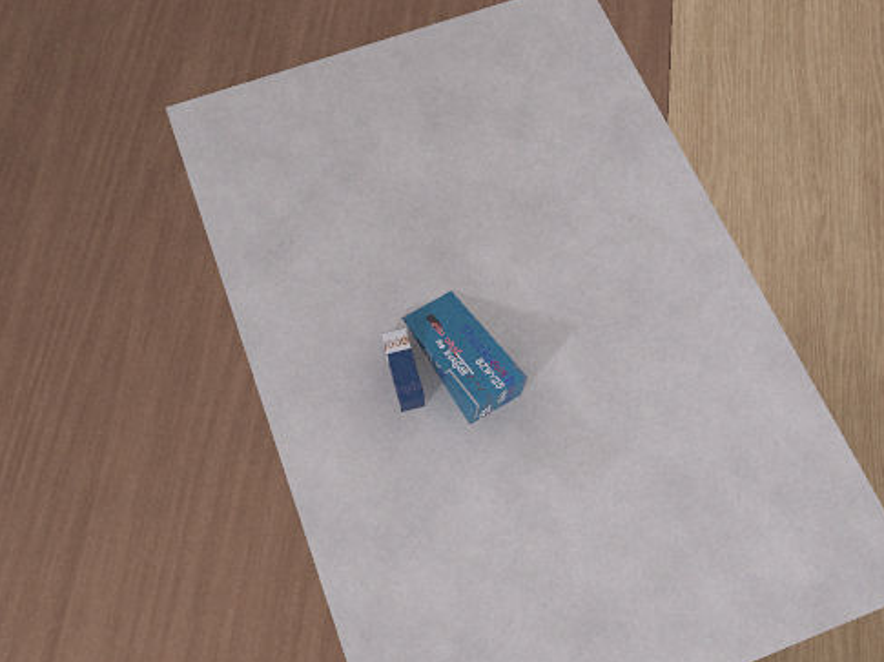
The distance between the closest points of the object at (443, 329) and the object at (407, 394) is 7 millimeters.
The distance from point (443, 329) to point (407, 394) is 66 millimeters.
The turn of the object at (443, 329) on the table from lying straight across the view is 59°.
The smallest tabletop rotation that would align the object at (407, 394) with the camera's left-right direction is 74°.
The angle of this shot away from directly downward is 21°.
